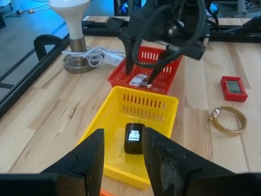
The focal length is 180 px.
**tcp to the yellow basket @ (144, 102) along the approach axis, how far**
20.7 centimeters.

**Is my end effector aligned on the yellow basket @ (144, 102) inside 3.6 centimeters?**
No.

